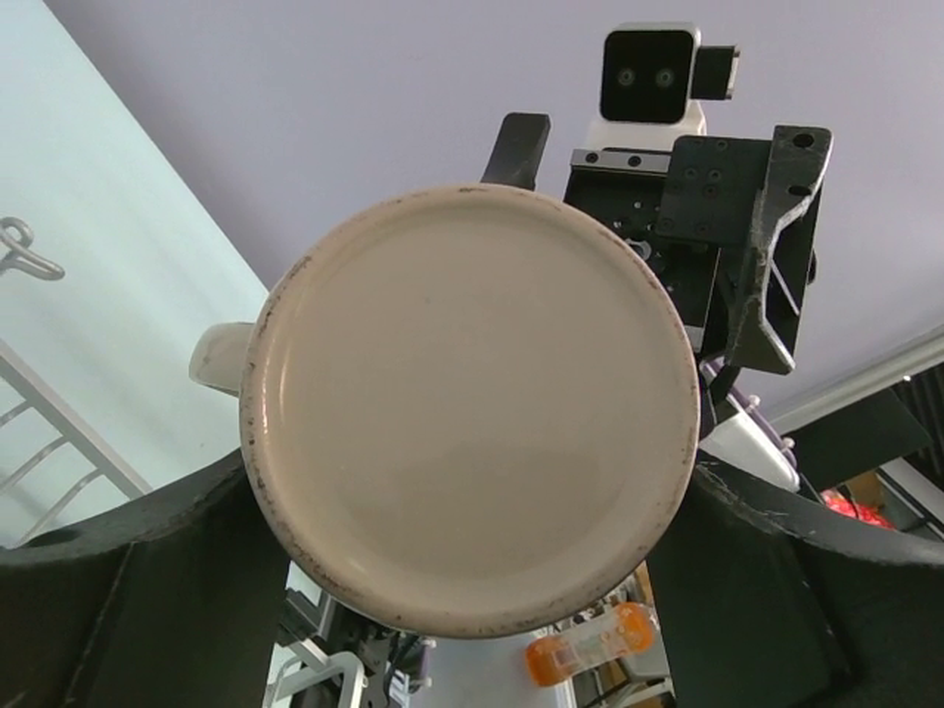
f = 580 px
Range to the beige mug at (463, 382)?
I'd estimate 9.8 centimeters.
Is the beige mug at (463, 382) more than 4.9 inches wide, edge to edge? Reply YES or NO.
NO
